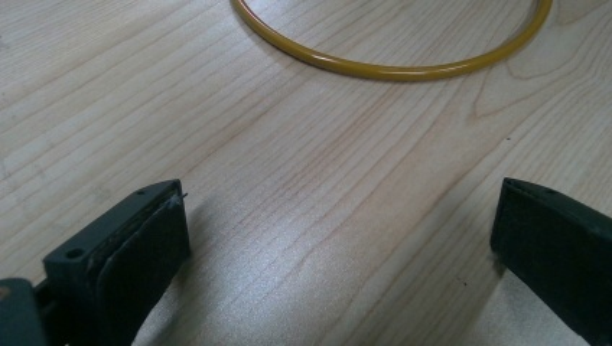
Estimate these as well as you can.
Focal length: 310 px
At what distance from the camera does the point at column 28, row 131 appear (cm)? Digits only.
11.7
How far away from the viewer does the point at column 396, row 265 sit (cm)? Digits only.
9.4
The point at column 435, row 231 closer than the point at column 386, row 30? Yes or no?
yes
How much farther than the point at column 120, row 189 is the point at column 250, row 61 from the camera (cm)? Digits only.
2.5
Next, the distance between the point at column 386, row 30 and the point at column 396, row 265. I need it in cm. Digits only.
10.1
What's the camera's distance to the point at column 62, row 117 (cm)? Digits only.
12.0
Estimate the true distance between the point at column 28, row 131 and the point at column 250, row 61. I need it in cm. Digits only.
8.8
